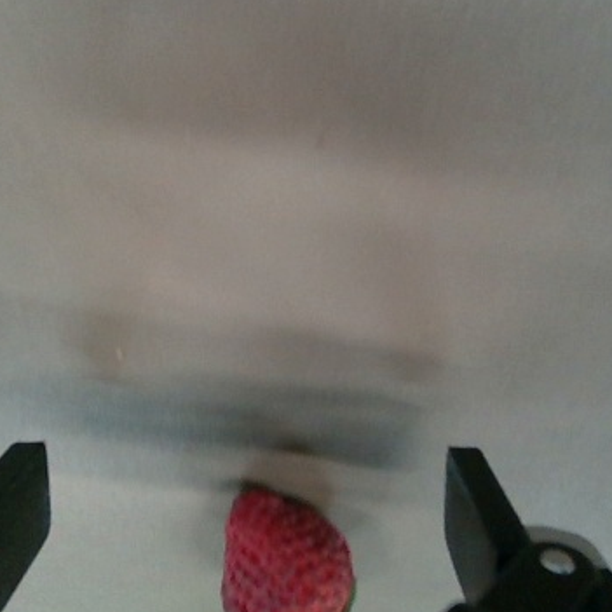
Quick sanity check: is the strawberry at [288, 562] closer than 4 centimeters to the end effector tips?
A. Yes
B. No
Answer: A. Yes
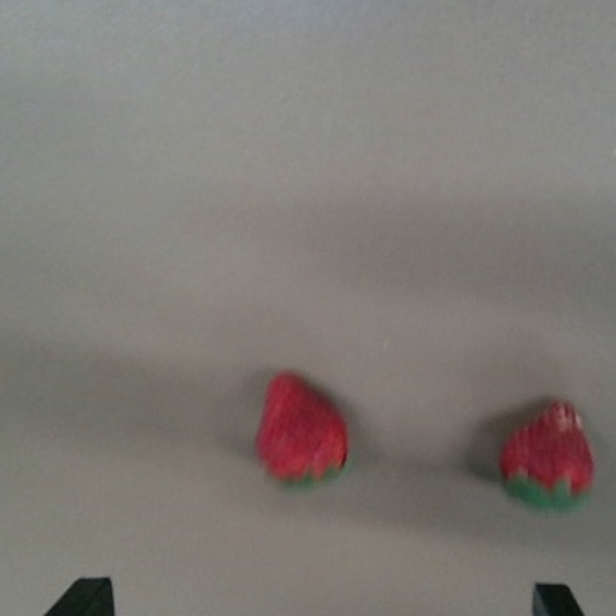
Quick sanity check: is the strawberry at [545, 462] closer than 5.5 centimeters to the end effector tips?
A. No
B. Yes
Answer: A. No
